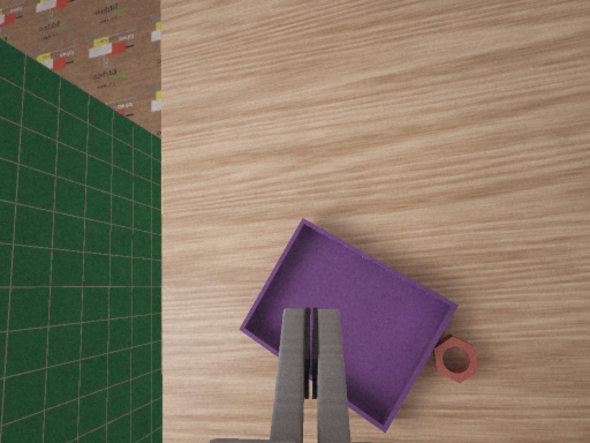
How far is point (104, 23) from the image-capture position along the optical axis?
130.2 centimetres

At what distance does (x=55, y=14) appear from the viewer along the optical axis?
1376 millimetres

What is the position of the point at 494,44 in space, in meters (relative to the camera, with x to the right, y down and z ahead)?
(0.114, -0.100, 0.203)

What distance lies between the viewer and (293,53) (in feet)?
0.776

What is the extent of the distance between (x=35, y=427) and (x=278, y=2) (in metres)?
0.600

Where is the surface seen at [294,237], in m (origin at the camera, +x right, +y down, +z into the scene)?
(0.000, 0.009, 0.198)

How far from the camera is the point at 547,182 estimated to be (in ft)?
0.600

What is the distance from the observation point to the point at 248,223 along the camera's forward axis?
8.83 inches

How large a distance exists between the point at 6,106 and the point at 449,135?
0.588m

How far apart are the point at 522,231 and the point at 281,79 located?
0.554ft

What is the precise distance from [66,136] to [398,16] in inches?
22.77

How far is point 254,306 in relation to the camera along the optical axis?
0.648ft

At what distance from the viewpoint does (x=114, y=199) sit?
2.244 ft

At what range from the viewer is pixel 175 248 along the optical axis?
9.25 inches

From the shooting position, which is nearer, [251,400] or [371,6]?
[251,400]
